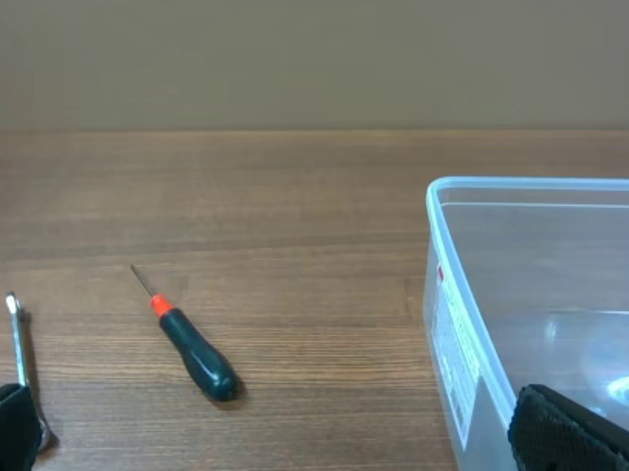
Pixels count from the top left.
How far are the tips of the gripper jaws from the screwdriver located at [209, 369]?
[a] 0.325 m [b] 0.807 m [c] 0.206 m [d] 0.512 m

c

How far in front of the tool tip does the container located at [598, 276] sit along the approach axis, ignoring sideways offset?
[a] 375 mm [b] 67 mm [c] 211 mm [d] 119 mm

c

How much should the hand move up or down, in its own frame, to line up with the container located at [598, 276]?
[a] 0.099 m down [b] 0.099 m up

a

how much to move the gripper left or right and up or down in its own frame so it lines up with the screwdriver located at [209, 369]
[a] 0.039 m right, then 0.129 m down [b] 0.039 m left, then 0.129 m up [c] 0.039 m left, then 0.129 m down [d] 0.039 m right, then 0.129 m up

c

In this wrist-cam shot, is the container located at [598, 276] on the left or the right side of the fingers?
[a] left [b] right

b

